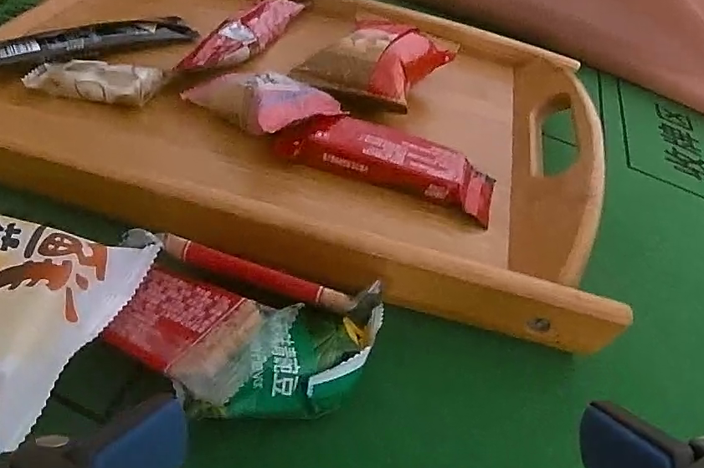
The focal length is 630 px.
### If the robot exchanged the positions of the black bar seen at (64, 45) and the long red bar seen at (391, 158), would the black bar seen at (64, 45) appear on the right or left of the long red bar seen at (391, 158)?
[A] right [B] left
[A] right

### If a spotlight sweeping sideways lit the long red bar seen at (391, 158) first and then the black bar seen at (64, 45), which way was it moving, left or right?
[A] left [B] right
[A] left

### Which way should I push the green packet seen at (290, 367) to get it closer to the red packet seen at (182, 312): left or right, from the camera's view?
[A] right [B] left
[B] left

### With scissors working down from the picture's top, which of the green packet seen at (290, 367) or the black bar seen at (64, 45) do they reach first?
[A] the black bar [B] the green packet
[A] the black bar

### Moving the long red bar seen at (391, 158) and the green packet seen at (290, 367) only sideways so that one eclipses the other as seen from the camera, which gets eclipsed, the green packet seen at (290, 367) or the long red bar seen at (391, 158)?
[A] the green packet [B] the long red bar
[B] the long red bar

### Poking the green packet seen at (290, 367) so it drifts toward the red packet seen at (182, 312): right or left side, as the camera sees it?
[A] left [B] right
[B] right

